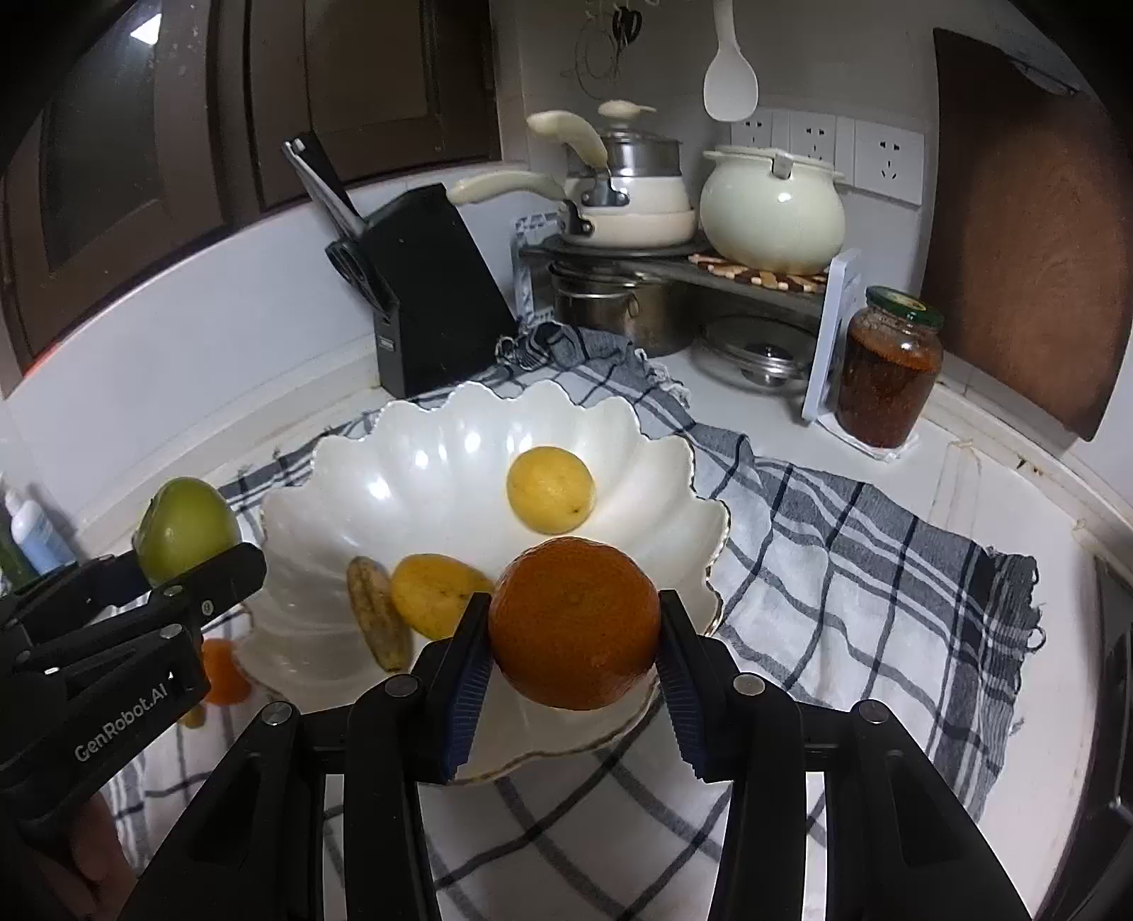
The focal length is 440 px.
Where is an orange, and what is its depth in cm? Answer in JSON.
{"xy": [572, 615], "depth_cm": 9.5}
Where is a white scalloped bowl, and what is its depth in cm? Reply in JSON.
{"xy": [418, 484], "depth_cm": 32.5}
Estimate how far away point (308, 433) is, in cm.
44.0
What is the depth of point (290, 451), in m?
0.415
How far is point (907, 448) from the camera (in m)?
0.360
